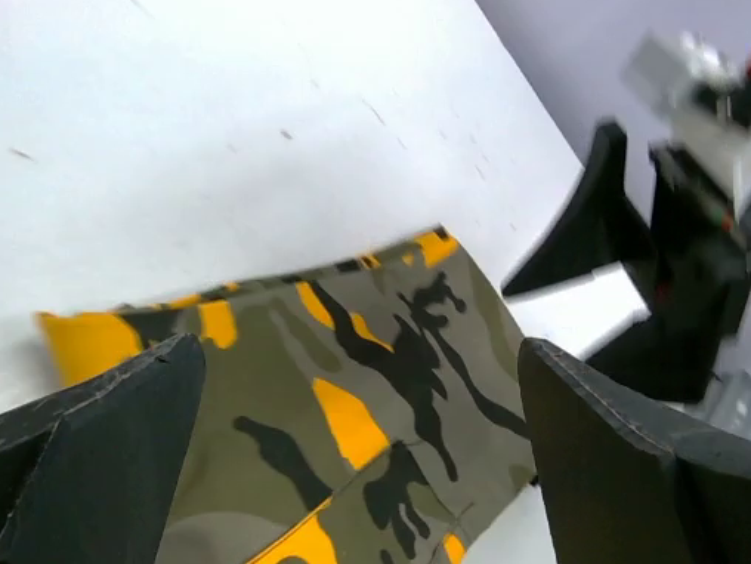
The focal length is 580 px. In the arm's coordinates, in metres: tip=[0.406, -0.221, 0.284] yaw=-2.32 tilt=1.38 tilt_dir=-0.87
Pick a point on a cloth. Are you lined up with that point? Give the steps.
Cloth: at (358, 443)
Spot straight below the gripper: (131, 476)
Gap right in the picture ≈ 0.146 m
Gap up in the picture ≈ 0.032 m
Picture right, in the arm's axes = (cos(yaw), sin(yaw)) = (cos(-2.32), sin(-2.32)) = (-0.681, -0.732)
Picture up, in the arm's axes = (-sin(yaw), cos(yaw)) = (0.732, -0.681)
Move = gap right × picture right + gap up × picture up = 0.146 × (-0.681, -0.732) + 0.032 × (0.732, -0.681) = (-0.076, -0.129) m
New position = tip + move = (0.406, -0.221) + (-0.076, -0.129) = (0.330, -0.350) m
Distance to move = √((-0.076)² + (-0.129)²) = 0.150 m
Lined up (within 0.02 m)? 0.150 ≥ 0.02, so no
